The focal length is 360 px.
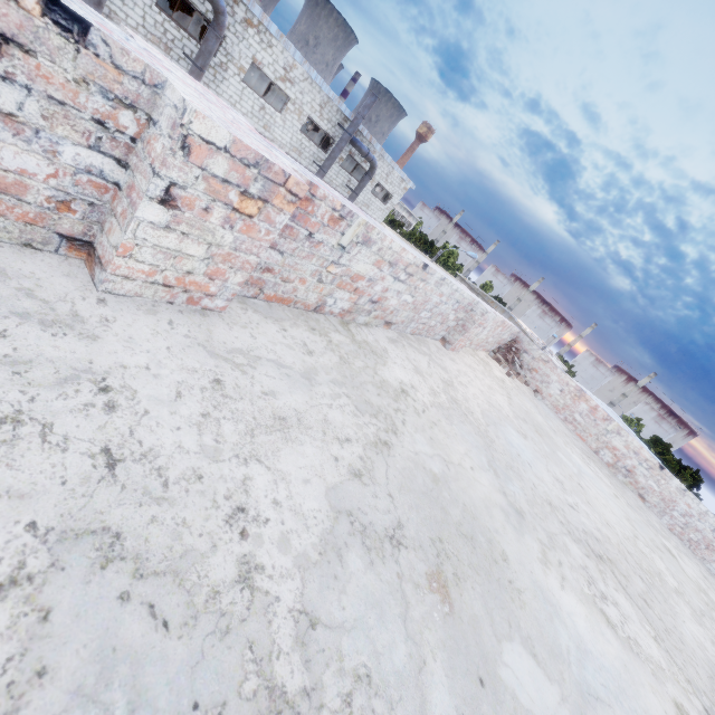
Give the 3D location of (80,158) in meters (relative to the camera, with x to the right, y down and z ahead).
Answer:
(-0.96, -0.70, 1.25)

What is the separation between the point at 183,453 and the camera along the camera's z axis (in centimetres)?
118

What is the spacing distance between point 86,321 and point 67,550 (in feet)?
2.68

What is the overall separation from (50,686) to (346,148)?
29289 millimetres

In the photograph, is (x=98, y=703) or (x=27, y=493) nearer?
(x=98, y=703)

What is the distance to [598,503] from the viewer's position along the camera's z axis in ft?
15.4

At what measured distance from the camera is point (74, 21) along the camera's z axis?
1009mm

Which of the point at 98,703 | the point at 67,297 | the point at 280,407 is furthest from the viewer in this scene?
the point at 280,407

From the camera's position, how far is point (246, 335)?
1936 mm

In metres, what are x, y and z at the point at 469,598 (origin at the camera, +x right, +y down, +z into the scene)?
(0.51, 1.09, 1.62)

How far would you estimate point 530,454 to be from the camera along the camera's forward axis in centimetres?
417

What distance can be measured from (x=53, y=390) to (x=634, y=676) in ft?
10.6

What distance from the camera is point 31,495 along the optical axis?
0.83m

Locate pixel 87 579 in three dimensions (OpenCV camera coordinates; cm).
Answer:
(-60, 49, 79)

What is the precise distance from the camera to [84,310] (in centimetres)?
133

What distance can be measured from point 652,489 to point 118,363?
31.9ft

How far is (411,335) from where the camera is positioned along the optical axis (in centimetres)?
445

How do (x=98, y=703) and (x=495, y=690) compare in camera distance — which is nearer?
(x=98, y=703)

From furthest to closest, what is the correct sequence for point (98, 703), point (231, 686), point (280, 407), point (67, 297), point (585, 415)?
point (585, 415), point (280, 407), point (67, 297), point (231, 686), point (98, 703)

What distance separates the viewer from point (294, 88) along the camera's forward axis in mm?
20438

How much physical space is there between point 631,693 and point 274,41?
977 inches

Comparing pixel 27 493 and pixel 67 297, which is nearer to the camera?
pixel 27 493

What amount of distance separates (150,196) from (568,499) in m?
4.49
